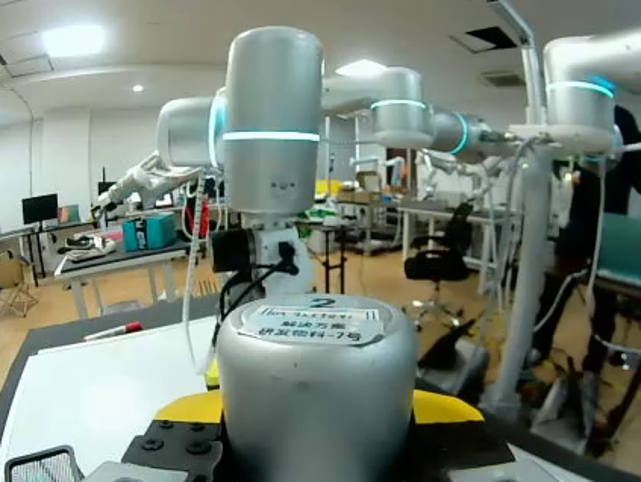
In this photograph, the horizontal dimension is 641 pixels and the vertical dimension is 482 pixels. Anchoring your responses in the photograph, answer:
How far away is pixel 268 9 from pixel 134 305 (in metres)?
2.72

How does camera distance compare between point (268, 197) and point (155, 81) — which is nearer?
point (268, 197)

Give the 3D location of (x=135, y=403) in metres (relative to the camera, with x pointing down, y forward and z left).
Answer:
(0.231, 0.363, 0.269)

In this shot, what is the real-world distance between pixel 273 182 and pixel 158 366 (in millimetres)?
397

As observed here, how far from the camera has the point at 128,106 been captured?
409.5cm

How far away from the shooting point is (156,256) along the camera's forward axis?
1416mm

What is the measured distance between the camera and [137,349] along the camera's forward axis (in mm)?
519

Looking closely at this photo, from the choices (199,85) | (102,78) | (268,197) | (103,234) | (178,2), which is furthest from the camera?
(199,85)

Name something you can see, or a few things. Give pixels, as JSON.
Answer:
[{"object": "white label", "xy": [312, 323]}]

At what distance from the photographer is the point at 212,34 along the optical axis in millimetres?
2689

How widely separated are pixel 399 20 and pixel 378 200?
2.38 meters

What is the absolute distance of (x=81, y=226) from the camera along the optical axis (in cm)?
365.0

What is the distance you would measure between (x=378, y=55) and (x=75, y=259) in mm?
3716

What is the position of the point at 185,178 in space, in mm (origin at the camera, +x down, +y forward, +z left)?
(-321, 1498, 678)

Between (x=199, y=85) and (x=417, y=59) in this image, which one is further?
(x=199, y=85)

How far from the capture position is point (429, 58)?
3.34 metres

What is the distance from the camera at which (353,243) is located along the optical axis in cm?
460.3

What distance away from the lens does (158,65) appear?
3147 millimetres
